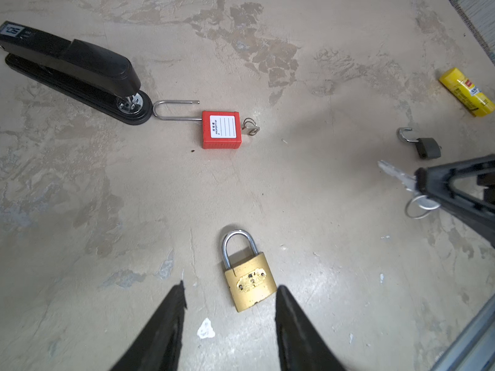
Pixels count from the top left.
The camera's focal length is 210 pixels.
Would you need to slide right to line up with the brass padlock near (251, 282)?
Yes
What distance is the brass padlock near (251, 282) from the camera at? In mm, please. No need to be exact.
213
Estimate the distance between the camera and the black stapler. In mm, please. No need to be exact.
190
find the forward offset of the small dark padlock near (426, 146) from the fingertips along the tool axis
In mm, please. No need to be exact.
246
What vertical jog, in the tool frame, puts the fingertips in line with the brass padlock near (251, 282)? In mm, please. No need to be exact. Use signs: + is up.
-97
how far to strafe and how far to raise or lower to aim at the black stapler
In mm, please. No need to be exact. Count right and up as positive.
(-134, +87)
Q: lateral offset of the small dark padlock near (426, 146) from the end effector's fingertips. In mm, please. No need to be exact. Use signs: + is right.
+311
